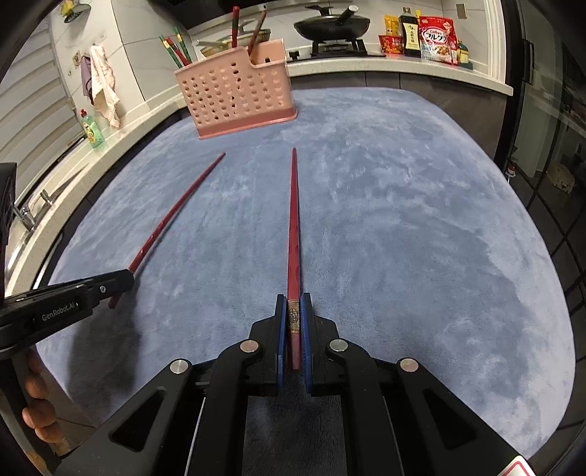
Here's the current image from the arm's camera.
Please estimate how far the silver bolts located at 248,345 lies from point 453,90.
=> 37.0 inches
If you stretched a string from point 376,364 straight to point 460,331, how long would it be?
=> 3.1 inches
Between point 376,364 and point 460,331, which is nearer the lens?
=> Point 376,364
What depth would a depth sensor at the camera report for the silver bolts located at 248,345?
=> 3.0 inches
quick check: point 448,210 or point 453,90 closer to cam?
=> Point 448,210
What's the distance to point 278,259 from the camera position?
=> 6.4 inches
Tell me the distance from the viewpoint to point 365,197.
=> 7.3 inches
